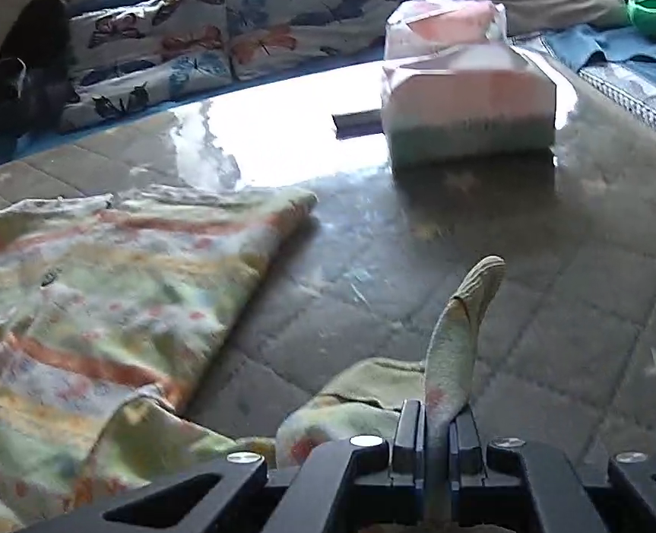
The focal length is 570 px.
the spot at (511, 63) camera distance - 36.1 centimeters
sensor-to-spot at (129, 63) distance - 173.1 centimeters
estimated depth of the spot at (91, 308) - 32.3 centimeters
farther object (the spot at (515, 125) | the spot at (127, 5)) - the spot at (127, 5)
